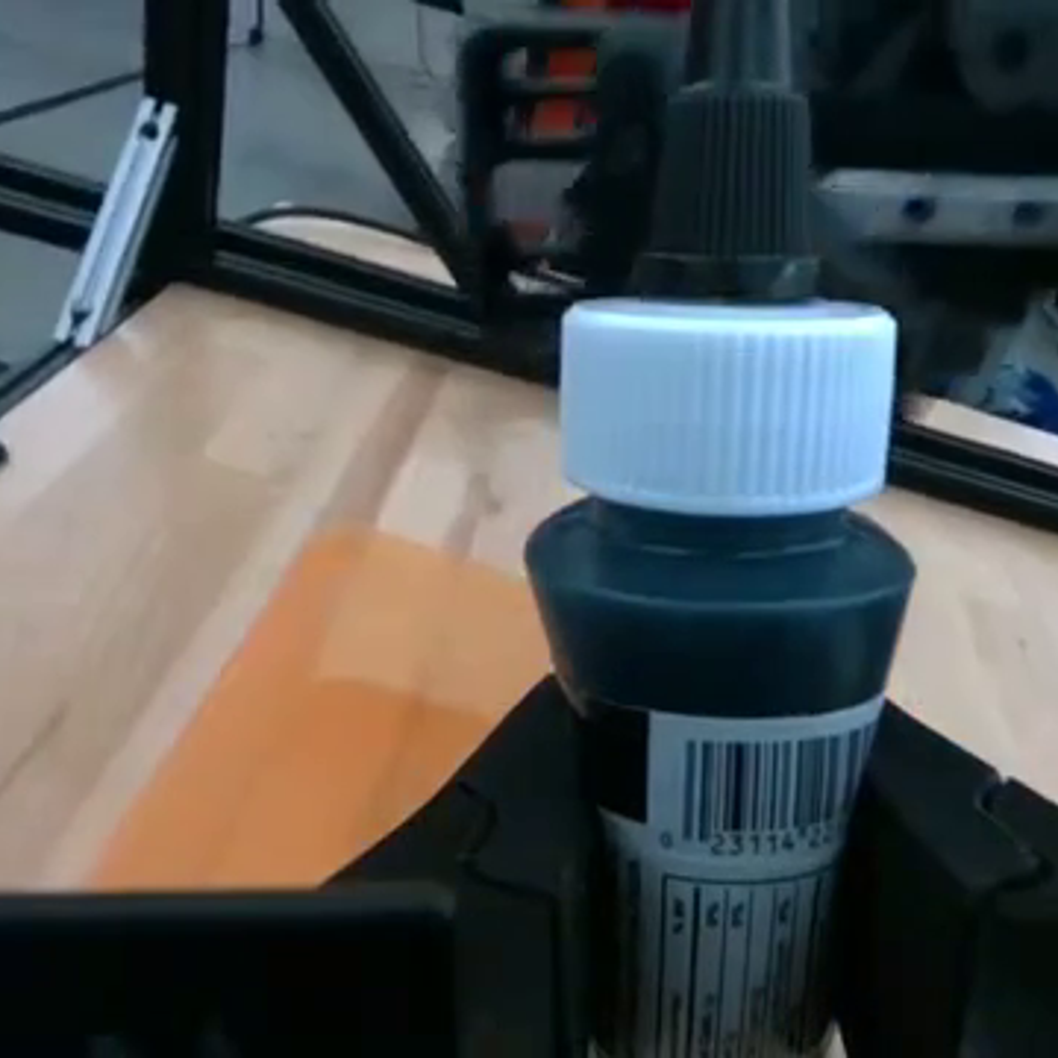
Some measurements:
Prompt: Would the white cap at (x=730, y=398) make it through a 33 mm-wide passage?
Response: Yep.

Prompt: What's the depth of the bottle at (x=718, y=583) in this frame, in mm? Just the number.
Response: 73

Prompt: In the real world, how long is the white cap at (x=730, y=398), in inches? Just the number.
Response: 1.0

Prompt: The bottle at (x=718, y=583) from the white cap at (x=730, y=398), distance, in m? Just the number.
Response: 0.014

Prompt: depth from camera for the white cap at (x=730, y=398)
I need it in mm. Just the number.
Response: 71

